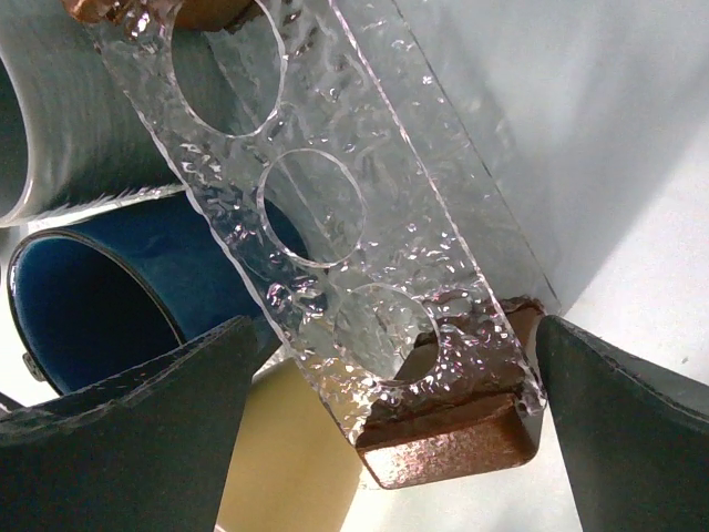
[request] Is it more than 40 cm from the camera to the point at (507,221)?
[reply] no
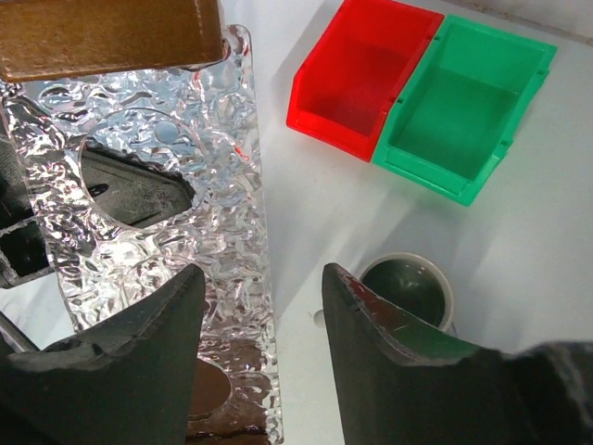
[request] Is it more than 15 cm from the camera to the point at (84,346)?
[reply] no
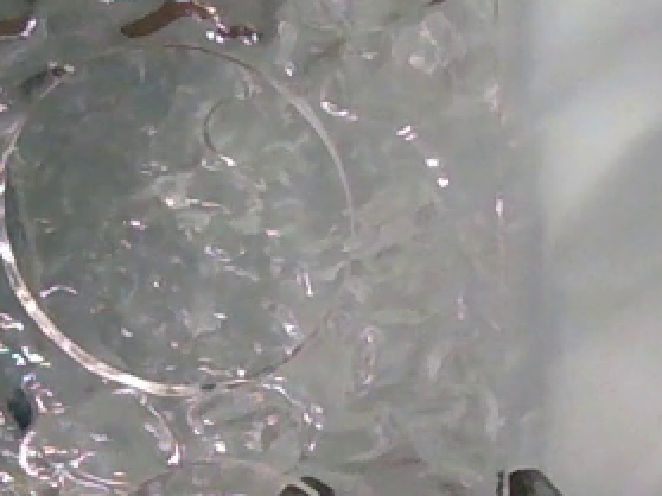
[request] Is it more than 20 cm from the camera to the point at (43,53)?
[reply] no
